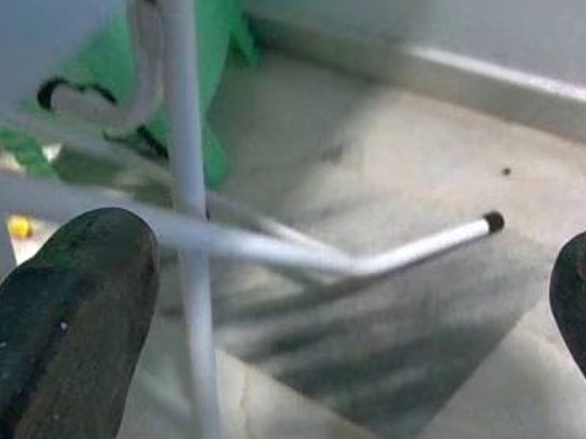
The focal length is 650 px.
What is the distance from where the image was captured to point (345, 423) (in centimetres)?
77.9

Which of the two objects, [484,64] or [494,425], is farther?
[484,64]

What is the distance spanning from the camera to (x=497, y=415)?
0.743 metres

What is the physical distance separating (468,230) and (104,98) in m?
0.500

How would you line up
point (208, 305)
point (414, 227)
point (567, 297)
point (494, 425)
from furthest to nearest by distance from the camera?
point (414, 227) → point (494, 425) → point (208, 305) → point (567, 297)

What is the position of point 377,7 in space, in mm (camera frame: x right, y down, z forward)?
(125, -311, 921)

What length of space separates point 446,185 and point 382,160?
0.104m

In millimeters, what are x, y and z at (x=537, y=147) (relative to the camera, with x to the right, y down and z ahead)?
(350, -103, 899)

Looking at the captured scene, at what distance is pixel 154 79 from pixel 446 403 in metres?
0.537

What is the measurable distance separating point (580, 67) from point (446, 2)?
197 millimetres

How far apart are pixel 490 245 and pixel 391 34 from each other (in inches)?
13.77

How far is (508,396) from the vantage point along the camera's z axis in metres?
0.750

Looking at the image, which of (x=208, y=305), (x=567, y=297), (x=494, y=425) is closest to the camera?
(x=567, y=297)

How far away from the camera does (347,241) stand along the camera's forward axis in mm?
895

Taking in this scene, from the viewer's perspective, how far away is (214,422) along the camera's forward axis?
64.4 cm

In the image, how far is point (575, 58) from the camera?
2.670 feet

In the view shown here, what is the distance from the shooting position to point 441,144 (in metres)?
0.939

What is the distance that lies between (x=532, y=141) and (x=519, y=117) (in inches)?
1.67

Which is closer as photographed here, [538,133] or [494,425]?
[494,425]

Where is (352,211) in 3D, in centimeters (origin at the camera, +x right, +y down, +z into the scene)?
(8.7, -1.2, 91.6)

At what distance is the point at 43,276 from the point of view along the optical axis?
0.076 metres

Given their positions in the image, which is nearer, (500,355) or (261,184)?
(500,355)

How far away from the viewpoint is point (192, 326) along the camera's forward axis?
0.568 m
